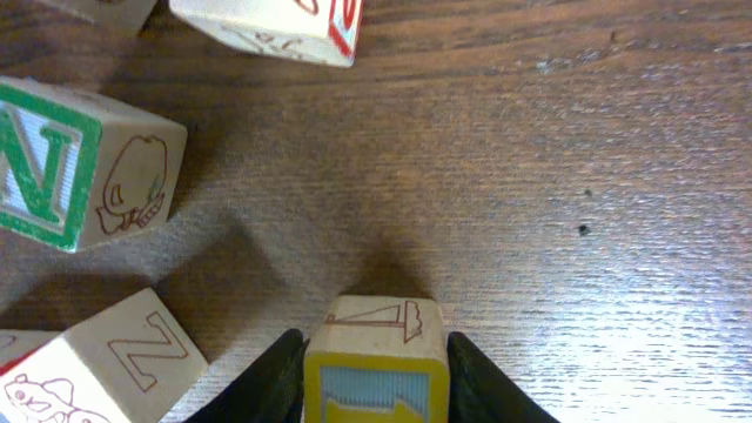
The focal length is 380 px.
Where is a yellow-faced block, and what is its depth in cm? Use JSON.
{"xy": [377, 364], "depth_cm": 7.5}
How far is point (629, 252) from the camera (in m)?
0.098
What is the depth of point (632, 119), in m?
0.094
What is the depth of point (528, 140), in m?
0.097
